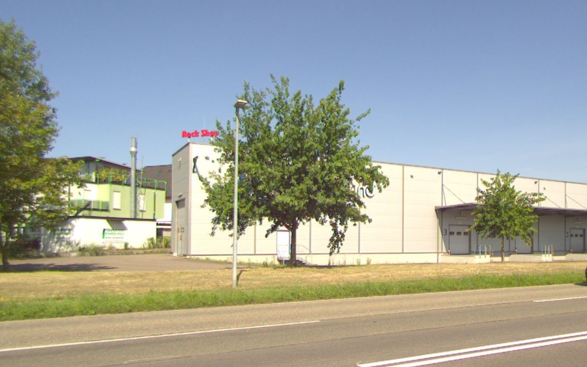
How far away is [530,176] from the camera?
176 ft

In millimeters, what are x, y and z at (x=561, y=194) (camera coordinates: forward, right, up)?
(55835, 33142, -1142)

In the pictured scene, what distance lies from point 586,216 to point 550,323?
200 ft

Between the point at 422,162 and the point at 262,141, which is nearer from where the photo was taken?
the point at 262,141

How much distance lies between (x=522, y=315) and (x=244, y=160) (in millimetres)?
12949

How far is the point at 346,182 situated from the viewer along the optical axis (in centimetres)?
1922

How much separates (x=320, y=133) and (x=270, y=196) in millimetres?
3329

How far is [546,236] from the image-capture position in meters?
54.1

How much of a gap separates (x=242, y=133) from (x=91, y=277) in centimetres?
956

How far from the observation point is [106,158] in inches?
2237

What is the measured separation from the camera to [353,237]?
43.1 meters

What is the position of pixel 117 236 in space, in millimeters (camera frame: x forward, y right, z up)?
(47530, -16779, -4952)

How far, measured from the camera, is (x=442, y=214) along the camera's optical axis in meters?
47.7

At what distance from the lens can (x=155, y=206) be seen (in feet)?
196

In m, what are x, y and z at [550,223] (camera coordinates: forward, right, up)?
(54.43, 31.04, -4.57)

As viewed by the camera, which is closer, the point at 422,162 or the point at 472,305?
the point at 472,305

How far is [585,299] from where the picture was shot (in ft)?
33.0

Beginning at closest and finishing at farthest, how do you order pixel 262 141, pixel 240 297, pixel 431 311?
1. pixel 431 311
2. pixel 240 297
3. pixel 262 141

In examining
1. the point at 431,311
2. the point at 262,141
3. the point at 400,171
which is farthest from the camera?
the point at 400,171

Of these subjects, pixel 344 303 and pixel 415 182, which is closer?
pixel 344 303

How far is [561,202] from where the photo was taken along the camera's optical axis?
5575 cm

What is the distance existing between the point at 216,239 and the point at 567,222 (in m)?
44.0

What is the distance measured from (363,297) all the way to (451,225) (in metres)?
39.9
